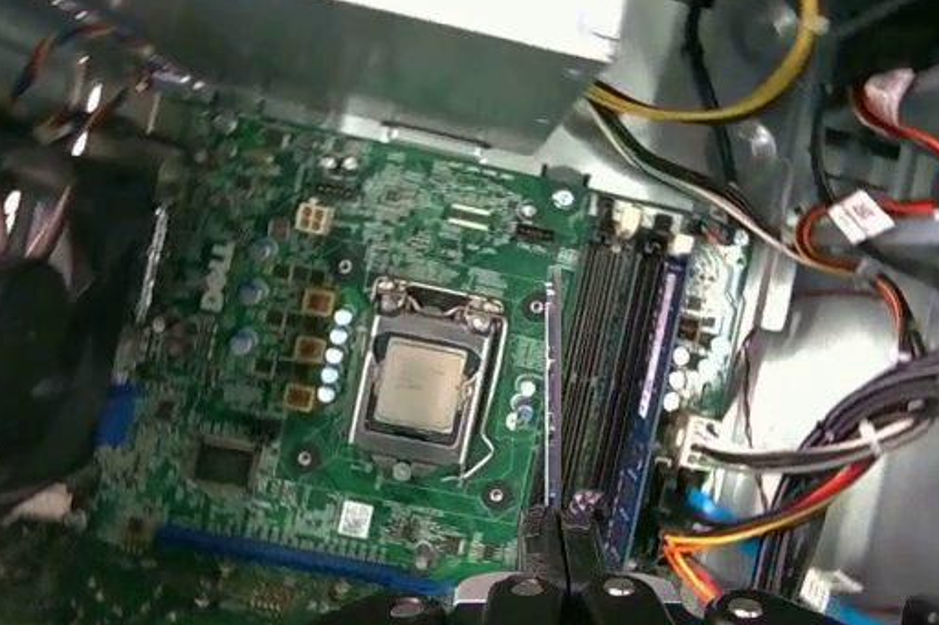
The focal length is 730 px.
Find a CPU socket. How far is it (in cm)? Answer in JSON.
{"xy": [437, 339], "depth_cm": 27.5}
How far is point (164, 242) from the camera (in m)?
0.272
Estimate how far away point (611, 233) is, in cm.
27.6
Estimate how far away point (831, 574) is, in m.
0.249
